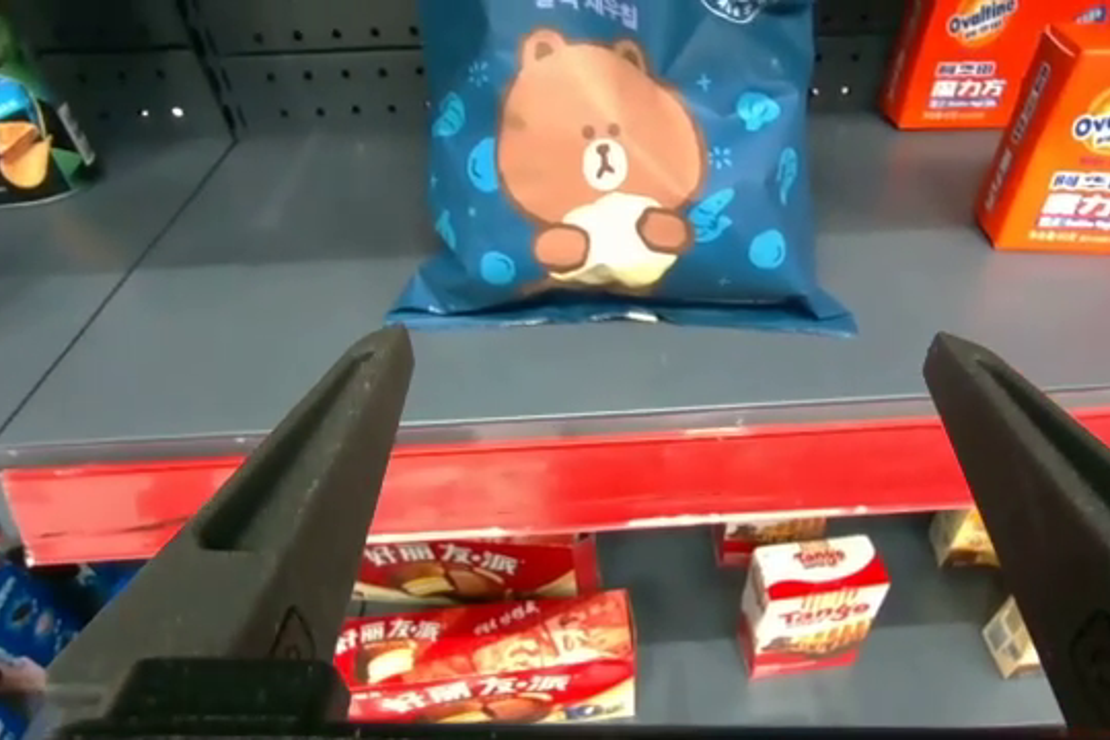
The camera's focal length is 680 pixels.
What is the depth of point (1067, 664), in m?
0.085
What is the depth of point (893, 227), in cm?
35.7
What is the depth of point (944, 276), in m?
0.323
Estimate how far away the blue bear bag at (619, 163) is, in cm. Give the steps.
Actual span: about 15.2 cm
Edges: (431, 159), (807, 167)
Span in the image = sqrt((807 - 431)^2 + (167 - 159)^2) = 376 px
Depth = focal length * actual span / span in the image = 680 * 15.2 / 376 = 27.5 cm
